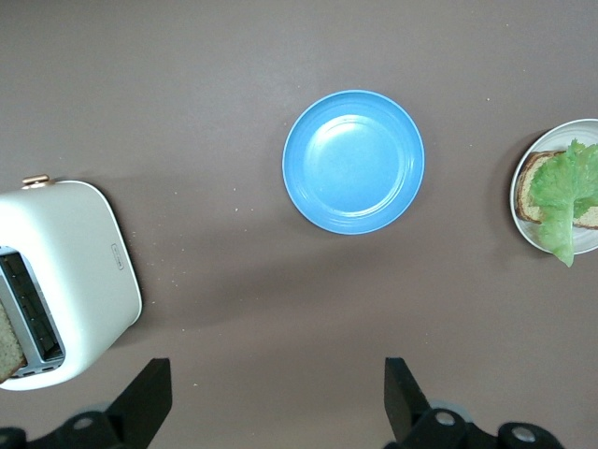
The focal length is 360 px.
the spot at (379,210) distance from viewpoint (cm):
52.8
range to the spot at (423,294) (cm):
57.2
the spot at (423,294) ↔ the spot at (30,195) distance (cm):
54.4
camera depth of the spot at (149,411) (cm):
12.8
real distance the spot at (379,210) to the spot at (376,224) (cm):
2.1
